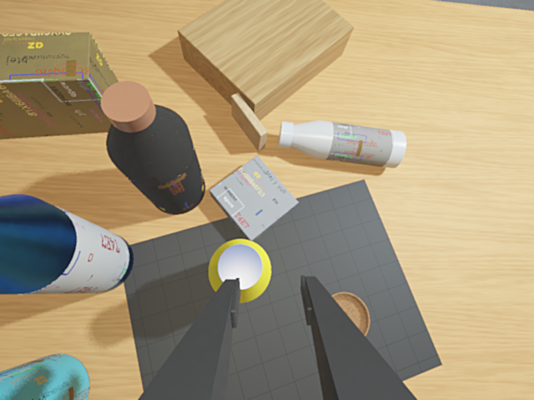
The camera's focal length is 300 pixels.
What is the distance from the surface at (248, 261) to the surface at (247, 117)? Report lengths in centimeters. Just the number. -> 19
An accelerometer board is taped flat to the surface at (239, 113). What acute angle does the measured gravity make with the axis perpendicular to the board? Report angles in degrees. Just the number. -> 89
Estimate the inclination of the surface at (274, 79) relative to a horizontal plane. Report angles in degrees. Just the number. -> 0
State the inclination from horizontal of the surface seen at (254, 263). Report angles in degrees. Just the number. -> 0
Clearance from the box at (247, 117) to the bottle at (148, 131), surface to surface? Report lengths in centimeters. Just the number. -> 7
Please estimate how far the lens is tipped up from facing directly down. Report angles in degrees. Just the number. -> 18
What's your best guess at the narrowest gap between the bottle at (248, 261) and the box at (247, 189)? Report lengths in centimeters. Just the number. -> 1
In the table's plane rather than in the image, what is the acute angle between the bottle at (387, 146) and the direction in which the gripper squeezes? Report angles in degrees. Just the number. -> 7
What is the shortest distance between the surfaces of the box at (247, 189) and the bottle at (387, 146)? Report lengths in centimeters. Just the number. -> 3
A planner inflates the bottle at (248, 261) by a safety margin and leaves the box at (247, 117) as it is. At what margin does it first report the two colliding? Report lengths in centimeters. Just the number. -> 12
